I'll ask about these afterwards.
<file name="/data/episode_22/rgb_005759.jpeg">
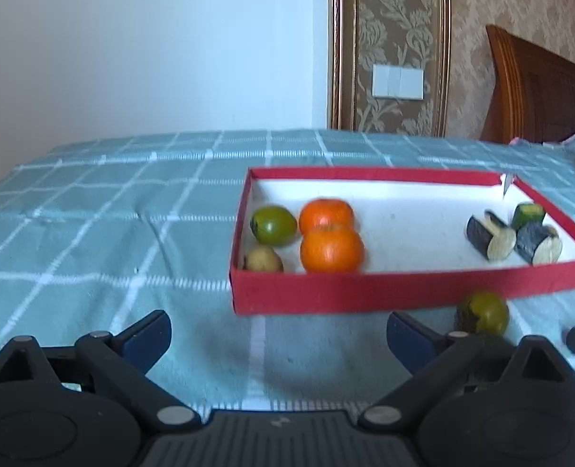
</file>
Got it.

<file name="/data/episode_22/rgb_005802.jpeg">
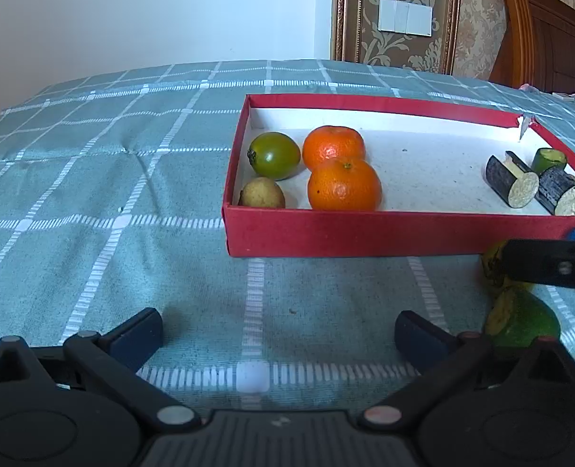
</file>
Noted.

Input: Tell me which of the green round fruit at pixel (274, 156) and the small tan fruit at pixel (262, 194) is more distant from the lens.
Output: green round fruit
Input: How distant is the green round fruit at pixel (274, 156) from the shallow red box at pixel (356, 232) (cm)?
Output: 8.7
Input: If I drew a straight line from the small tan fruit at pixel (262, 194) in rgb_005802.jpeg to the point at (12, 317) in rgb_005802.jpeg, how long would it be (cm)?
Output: 15.8
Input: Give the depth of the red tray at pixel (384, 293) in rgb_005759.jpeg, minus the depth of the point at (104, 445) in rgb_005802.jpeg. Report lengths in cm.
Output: 15.8
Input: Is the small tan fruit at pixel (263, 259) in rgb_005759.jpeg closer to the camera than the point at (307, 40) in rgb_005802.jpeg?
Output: Yes.
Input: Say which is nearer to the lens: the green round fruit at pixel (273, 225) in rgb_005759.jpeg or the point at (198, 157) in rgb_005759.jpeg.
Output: green round fruit at pixel (273, 225) in rgb_005759.jpeg
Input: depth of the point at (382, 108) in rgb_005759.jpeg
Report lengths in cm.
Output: 90.3
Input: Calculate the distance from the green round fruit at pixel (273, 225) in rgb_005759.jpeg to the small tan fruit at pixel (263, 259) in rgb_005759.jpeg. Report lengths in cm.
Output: 5.1
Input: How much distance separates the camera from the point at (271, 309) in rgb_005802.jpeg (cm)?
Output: 16.4
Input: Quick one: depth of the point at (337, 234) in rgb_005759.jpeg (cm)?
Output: 23.0
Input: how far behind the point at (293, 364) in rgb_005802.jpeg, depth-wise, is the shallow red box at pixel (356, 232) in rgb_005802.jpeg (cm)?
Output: 3.8
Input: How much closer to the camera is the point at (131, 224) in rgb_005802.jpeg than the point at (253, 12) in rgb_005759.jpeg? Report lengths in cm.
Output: 56.1
